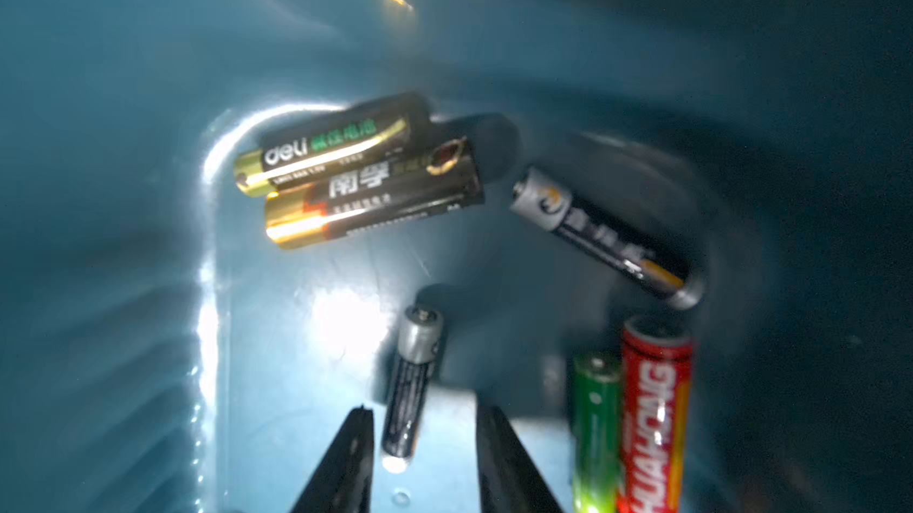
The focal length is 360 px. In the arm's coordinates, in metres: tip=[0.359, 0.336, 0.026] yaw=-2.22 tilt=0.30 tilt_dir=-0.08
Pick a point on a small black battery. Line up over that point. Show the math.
Small black battery: pixel (412, 381)
Spot straight below the gripper: (427, 419)
Offset right in the image ≈ -0.004 m
Offset up in the image ≈ 0.012 m
Image right, in the arm's axes = (cos(yaw), sin(yaw)) = (cos(-2.22), sin(-2.22)) = (-0.605, -0.797)
Image up, in the arm's axes = (-sin(yaw), cos(yaw)) = (0.797, -0.605)
Move = offset right * image right + offset up * image up = -0.004 * (-0.605, -0.797) + 0.012 * (0.797, -0.605) = (0.012, -0.004) m
Target = tip + move = (0.359, 0.336) + (0.012, -0.004) = (0.371, 0.332) m
Length of the move = sqrt(0.012^2 + (-0.004)^2) = 0.013 m
Already lined up (within 0.02 m)? 0.013 < 0.02, so yes
